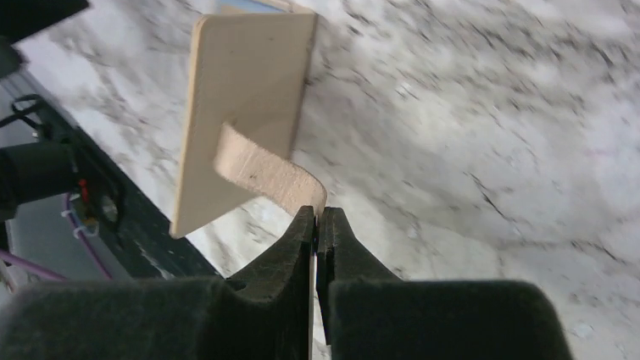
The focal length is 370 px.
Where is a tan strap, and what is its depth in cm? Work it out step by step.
Pixel: (265, 172)
Edges: (258, 193), (280, 157)
Apparent size = sqrt((280 - 258)^2 + (193 - 157)^2) = 42 px
Real size ≈ 1.8 cm
Depth = focal length * real size / apparent size = 370 * 1.8 / 42 = 15.9 cm
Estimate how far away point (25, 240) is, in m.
0.68
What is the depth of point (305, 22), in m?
0.19
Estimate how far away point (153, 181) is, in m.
0.34
